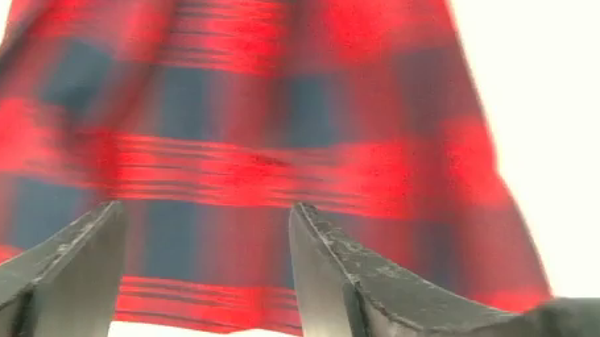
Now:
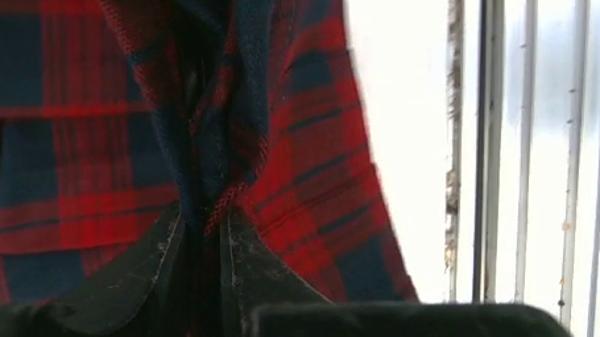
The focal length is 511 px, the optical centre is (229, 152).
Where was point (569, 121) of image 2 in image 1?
out of view
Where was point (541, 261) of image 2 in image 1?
out of view
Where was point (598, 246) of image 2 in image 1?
out of view
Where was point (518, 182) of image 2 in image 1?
out of view
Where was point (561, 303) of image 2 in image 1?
out of view
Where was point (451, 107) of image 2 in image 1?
out of view
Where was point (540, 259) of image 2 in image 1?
out of view
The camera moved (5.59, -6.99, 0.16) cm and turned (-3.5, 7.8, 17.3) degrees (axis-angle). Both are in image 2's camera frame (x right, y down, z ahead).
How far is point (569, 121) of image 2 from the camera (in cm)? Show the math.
In image 1: out of view, so can't triangulate
Estimated depth ≈ 30.7 cm
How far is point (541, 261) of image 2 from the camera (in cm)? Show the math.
In image 1: out of view, so can't triangulate
Estimated depth ≈ 32.1 cm
